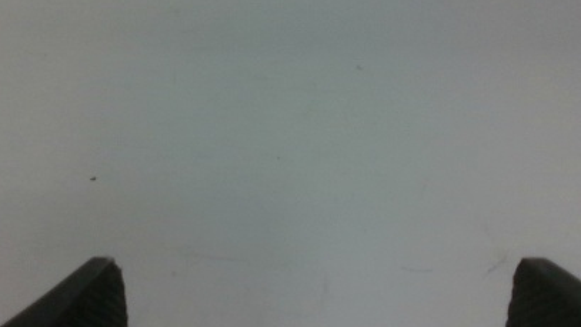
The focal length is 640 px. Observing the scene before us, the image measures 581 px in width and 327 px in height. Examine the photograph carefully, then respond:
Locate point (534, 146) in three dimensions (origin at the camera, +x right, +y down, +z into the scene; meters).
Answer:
(0.137, -0.010, 0.365)

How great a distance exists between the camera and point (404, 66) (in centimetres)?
43.6

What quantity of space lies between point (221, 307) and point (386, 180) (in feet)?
0.375

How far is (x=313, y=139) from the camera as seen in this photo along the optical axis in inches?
14.92

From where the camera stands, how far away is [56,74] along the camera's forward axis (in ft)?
1.472

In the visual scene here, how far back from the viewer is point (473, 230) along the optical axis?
1.045 ft

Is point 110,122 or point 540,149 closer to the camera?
point 540,149

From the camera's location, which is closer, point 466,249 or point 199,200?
point 466,249

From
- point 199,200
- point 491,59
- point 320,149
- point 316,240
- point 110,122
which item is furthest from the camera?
point 491,59

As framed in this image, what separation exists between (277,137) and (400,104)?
0.081 metres

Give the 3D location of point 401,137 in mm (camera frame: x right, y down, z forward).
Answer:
(65, -15, 376)

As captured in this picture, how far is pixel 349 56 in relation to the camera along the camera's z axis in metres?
0.449

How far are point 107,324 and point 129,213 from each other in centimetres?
23.6

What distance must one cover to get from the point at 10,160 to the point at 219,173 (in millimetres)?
125

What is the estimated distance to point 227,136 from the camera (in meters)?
0.385

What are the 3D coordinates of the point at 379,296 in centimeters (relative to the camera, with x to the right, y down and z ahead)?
(3.9, 5.9, 29.2)

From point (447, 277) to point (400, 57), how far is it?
0.632 feet

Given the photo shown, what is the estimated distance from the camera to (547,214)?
325 millimetres

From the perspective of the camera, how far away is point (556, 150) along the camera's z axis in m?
0.362

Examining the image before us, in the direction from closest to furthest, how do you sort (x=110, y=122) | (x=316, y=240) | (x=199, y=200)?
(x=316, y=240)
(x=199, y=200)
(x=110, y=122)

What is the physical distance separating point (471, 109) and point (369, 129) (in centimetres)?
6.6

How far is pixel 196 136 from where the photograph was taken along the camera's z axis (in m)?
0.386
